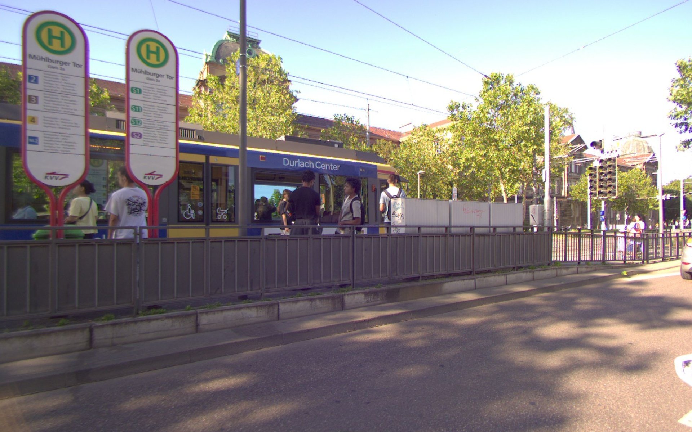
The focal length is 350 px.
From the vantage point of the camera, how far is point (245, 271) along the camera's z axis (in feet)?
15.0

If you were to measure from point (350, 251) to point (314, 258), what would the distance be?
24.3 inches

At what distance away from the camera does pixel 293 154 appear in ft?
29.3

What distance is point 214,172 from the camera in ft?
33.1

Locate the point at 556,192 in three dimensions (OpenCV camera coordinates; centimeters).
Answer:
(4283, -515, 7308)

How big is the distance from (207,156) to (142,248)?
4.31 meters

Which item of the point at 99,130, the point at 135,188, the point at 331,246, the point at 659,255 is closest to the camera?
the point at 135,188

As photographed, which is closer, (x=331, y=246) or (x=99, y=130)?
(x=331, y=246)

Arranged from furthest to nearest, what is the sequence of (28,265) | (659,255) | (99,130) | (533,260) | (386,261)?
(659,255), (533,260), (99,130), (386,261), (28,265)

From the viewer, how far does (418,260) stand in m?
6.21

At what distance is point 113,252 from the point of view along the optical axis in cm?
380

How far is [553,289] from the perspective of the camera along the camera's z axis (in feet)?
23.7

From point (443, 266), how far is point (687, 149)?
88.9 feet

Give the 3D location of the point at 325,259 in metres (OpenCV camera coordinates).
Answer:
(-0.33, 0.58, 5.22)

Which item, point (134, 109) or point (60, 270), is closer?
point (60, 270)

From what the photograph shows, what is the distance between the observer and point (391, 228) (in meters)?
6.40

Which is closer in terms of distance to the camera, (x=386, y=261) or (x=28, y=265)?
(x=28, y=265)

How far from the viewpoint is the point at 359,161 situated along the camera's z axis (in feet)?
33.1

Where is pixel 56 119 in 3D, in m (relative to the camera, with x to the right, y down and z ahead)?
(-3.03, -0.99, 3.68)

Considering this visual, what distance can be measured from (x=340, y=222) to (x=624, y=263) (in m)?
9.92

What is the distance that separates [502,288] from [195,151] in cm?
683

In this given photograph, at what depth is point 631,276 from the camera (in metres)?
8.90

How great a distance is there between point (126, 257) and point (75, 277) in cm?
48
